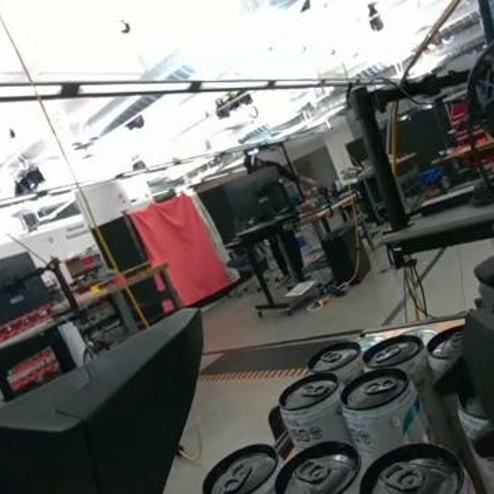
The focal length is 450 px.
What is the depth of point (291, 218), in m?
4.611
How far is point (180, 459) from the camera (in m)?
2.571
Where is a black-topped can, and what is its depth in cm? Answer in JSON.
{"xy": [321, 472], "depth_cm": 25.8}
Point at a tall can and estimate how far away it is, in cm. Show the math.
Position in the image: (386, 419)
Edge pixels: (347, 426), (417, 399)
Size in pixels = √((417 - 347)² + (426 - 399)²) = 75 px
Physical size ≈ 5.3 cm
Distance from the camera = focal length × physical size / size in pixels = 450 × 5.3 / 75 = 31.8 cm
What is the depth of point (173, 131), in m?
5.156
